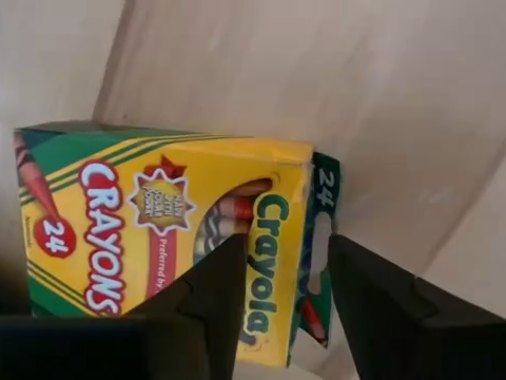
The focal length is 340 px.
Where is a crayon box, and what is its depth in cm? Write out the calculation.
Pixel: (139, 194)
Endpoints: (24, 230), (302, 255)
Span in pixels = sqrt((302 - 24)^2 + (255 - 230)^2) = 279 px
True span: about 9.1 cm
Depth = focal length * true span / span in pixels = 340 * 9.1 / 279 = 11.1 cm
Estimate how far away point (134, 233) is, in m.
0.106
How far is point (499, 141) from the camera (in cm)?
10.7
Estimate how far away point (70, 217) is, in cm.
10.9
